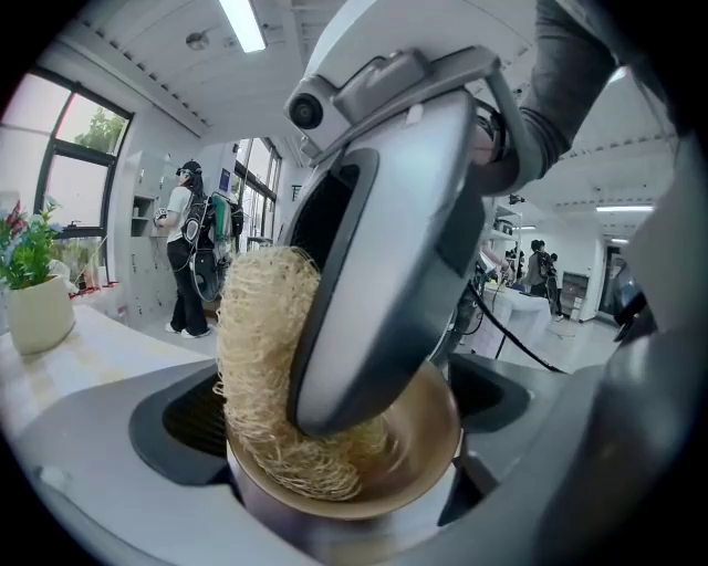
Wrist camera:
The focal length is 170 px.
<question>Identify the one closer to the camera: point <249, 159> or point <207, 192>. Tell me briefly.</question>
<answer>It's point <207, 192>.</answer>
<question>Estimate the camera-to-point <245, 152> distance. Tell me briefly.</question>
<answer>Point <245, 152> sits about 3.36m away.</answer>
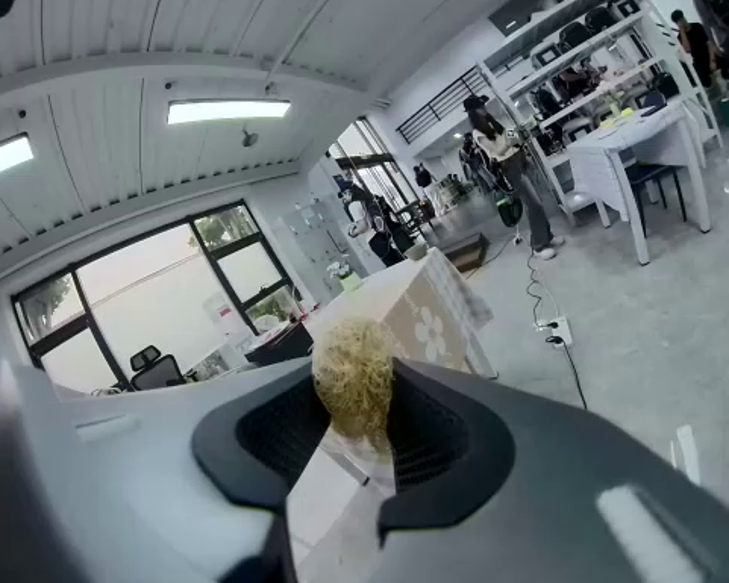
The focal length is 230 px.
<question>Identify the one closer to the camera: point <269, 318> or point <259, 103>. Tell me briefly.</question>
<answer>It's point <259, 103>.</answer>
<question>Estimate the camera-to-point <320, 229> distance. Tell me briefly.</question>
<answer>Point <320, 229> sits about 3.27m away.</answer>
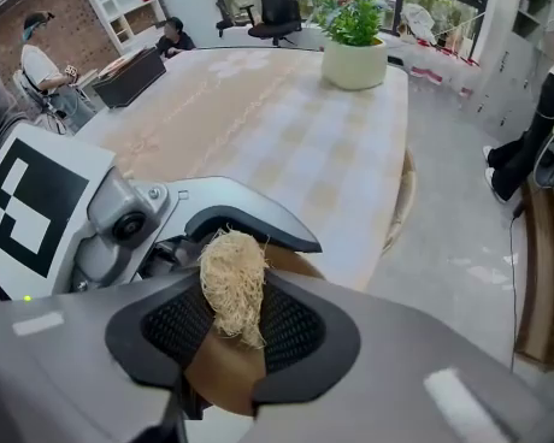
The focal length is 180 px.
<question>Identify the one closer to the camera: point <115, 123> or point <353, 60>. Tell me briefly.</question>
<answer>It's point <353, 60>.</answer>
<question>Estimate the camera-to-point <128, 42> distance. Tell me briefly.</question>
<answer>Point <128, 42> sits about 1.25m away.</answer>
